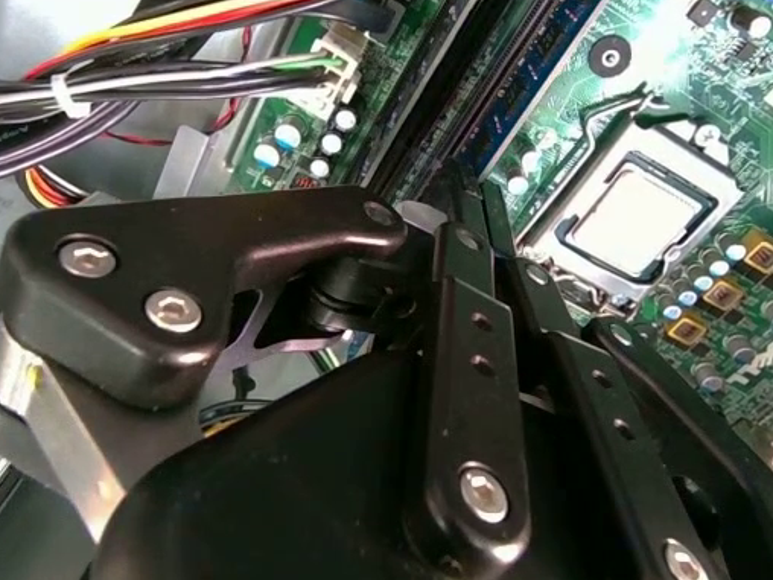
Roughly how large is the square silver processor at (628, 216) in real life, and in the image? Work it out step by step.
True span ≈ 5.6 cm
Edge pixels: (577, 276), (693, 141)
Span in the image = √((693 − 577)² + (276 − 141)²) = 178 px
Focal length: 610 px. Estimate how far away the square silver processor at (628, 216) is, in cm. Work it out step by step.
Distance = focal length × true span / span in the image = 610 × 5.6 / 178 = 19.2 cm
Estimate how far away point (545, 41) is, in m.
0.164
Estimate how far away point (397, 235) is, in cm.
11.7
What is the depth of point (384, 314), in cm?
11.6
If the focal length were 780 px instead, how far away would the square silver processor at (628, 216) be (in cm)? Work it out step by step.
Distance = focal length × true span / span in the image = 780 × 5.6 / 178 = 24.5 cm
